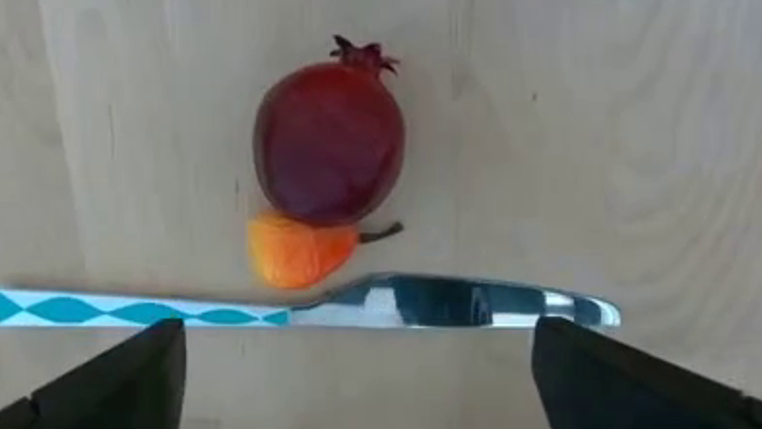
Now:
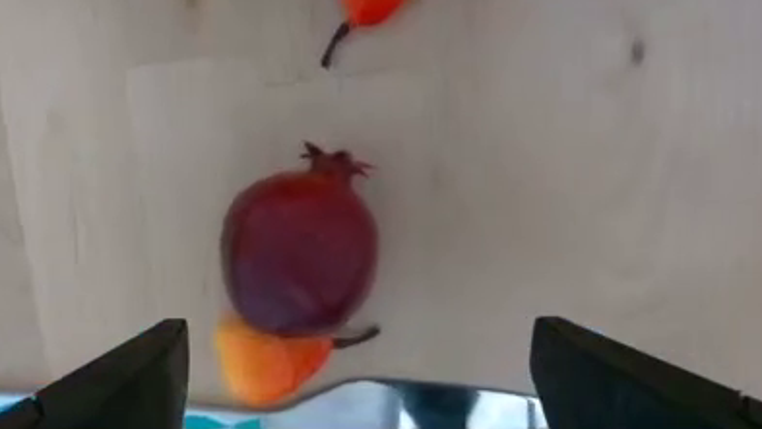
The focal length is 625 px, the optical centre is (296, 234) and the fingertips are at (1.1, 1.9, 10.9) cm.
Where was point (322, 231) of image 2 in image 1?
[352, 122]
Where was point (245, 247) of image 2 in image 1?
[277, 138]
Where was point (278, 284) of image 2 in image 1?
[308, 173]
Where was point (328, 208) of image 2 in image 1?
[357, 100]
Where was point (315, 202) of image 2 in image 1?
[344, 94]
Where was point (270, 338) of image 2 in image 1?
[300, 227]
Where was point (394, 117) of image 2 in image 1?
[422, 15]
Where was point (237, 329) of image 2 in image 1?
[269, 219]
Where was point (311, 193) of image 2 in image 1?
[341, 85]
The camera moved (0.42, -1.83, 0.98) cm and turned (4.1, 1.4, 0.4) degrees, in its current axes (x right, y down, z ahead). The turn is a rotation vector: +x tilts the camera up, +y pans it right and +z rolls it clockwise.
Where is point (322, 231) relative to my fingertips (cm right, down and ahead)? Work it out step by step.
In image 1: (352, 122)
Lens distortion: small
Corrected for the turn = (352, 122) rotated by (-4.1, -1.4, -0.4) degrees = (336, 167)
Parallax in y = 167 - 231 = -64 px
Pixels from centre = 167 - 234 = -67 px
Depth = (focal length · move down - pixels from centre · move ahead) / parallax = (625 · (-1.83) - (-67) · 0.98) / (-64) = (-1143.75 - (-65.66)) / (-64) = -1078.09 / (-64) = 16.8 cm
Right of the camera = (x - centre x) · depth / focal length = (322 - 296) · 16.8 / 625 = 0.7 cm
Down from the camera = (y - centre y) · depth / focal length = (231 - 234) · 16.8 / 625 = -0.1 cm
Offset = (right, down, depth) - fingertips = (0.7, -0.1, 16.8) - (1.1, 1.9, 10.9) = (-0.4, -2.0, 5.9) cm
Between the fingers? no
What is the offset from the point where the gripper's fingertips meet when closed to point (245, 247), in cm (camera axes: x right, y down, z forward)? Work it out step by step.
In image 1: (277, 138)
Lens distortion: small
Corrected for the turn = (277, 138) rotated by (-4.1, -1.4, -0.4) degrees = (261, 183)
Parallax in y = 183 - 247 = -64 px
Pixels from centre = 183 - 234 = -51 px
Depth = (focal length · move down - pixels from centre · move ahead) / parallax = (625 · (-1.83) - (-51) · 0.98) / (-64) = (-1143.75 - (-49.98)) / (-64) = -1093.77 / (-64) = 17.1 cm
Right of the camera = (x - centre x) · depth / focal length = (245 - 296) · 17.1 / 625 = -1.4 cm
Down from the camera = (y - centre y) · depth / focal length = (247 - 234) · 17.1 / 625 = 0.4 cm
Offset = (right, down, depth) - fingertips = (-1.4, 0.4, 17.1) - (1.1, 1.9, 10.9) = (-2.5, -1.5, 6.2) cm
Between the fingers? no
